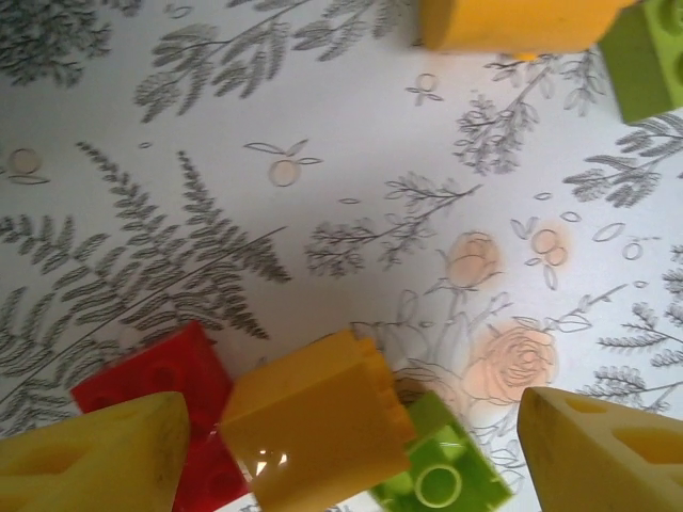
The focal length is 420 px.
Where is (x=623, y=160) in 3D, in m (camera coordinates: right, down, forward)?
(0.093, -0.032, 0.137)

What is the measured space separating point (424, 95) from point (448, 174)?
25mm

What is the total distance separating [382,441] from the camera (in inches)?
4.01

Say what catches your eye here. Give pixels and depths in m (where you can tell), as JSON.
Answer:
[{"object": "table", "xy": [320, 160], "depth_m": 0.126}, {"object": "green brick", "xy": [438, 475], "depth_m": 0.119}, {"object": "red brick", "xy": [149, 389]}, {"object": "orange brick", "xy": [314, 427], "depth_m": 0.100}]

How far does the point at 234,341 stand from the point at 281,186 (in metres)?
0.05

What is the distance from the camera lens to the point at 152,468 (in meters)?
0.08

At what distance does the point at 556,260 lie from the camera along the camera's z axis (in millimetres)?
138

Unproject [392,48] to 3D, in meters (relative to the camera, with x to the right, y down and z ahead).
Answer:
(0.014, -0.063, 0.126)

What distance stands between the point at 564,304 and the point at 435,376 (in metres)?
0.05

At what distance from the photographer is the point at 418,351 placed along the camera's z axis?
0.14 m

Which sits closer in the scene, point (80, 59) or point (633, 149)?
point (80, 59)

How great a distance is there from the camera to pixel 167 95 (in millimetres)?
120

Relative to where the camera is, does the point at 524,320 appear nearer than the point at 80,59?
No

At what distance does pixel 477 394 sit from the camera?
13.8cm

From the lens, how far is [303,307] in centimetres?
12.9

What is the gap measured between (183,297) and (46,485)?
0.07 m

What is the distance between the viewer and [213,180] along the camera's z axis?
0.12m
